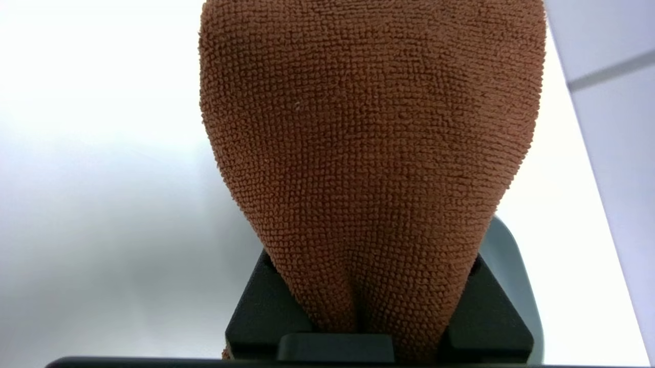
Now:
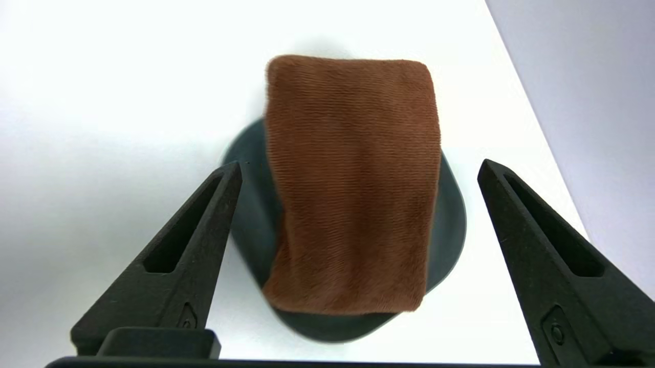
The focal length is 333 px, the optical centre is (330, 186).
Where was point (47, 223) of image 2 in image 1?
[133, 306]
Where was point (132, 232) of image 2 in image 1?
[211, 321]
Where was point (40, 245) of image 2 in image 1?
[123, 327]
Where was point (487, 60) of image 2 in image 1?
[567, 166]
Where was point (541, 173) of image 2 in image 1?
[607, 287]
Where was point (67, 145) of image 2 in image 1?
[163, 227]
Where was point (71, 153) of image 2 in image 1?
[166, 235]
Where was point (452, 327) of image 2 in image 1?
out of view
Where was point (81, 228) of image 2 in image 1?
[164, 313]
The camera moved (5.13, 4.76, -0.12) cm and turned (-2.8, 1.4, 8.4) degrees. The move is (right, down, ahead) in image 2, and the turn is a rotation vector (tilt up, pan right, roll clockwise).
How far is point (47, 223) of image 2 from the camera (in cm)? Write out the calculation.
In image 1: (133, 306)
Lens distortion: small
Without the rotation = (133, 306) rotated by (2.8, -1.4, -8.4) degrees = (144, 317)
Disparity in x = 144 - 47 = 97 px
Pixels from centre = 144 - 330 = -186 px
Depth = (focal length * move right - pixels from centre * move ahead) / disparity = (333 * 5.13 - (-186) * (-0.12)) / 97 = (1708.29 - 22.32) / 97 = 1685.97 / 97 = 17.4 cm
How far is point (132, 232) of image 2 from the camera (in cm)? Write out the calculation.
In image 1: (211, 321)
Lens distortion: small
Without the rotation = (211, 321) rotated by (2.8, -1.4, -8.4) degrees = (224, 320)
Disparity in x = 224 - 132 = 92 px
Pixels from centre = 224 - 330 = -106 px
Depth = (focal length * move right - pixels from centre * move ahead) / disparity = (333 * 5.13 - (-106) * (-0.12)) / 92 = (1708.29 - 12.72) / 92 = 1695.57 / 92 = 18.4 cm
